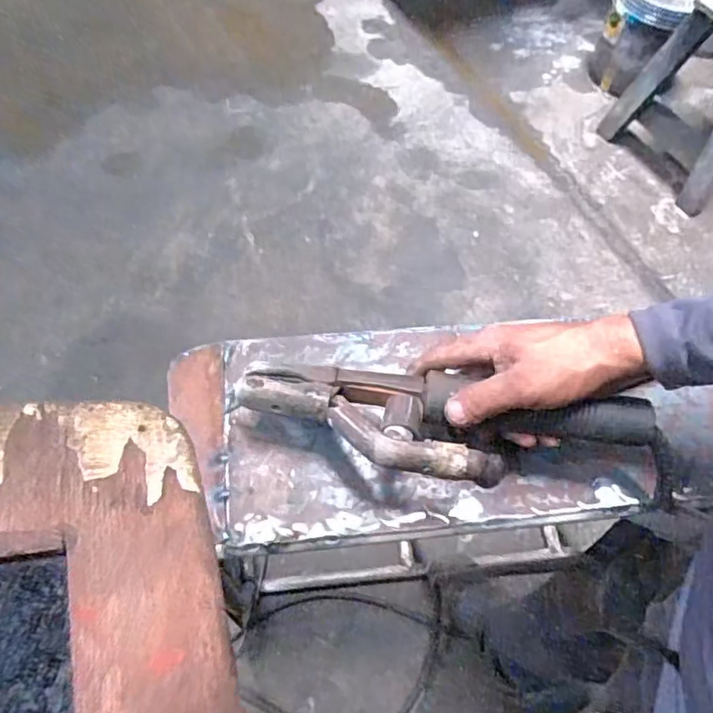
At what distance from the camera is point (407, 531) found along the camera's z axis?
0.491 meters

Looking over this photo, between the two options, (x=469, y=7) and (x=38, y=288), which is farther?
(x=469, y=7)

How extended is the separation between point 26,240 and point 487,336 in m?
1.450

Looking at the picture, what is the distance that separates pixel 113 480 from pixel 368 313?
1.290m

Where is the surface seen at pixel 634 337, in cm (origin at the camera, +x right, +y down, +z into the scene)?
(18.8, -1.3, 39.7)

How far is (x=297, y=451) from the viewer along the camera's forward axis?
51.1 centimetres

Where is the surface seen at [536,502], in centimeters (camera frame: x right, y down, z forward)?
(15.6, 12.6, 50.9)

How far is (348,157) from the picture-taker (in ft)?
5.849

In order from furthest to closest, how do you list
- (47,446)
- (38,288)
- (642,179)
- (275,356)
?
(642,179) > (38,288) > (275,356) > (47,446)

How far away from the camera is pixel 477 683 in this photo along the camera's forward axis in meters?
1.130

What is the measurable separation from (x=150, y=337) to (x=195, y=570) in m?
1.267

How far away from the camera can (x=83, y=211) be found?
159.0cm

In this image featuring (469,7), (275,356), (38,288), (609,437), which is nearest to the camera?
(609,437)

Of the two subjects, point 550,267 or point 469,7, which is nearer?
point 550,267

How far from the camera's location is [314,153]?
174.9cm

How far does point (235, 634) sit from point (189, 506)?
0.994 meters

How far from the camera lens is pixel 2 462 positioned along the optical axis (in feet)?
0.705

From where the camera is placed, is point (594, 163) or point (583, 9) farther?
point (583, 9)

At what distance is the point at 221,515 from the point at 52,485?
0.899ft

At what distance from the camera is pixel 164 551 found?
0.736 feet

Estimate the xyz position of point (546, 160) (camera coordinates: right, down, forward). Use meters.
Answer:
(0.594, -0.613, 1.834)

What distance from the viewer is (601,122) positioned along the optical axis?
190.9cm

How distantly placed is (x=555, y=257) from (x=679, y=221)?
42.2cm
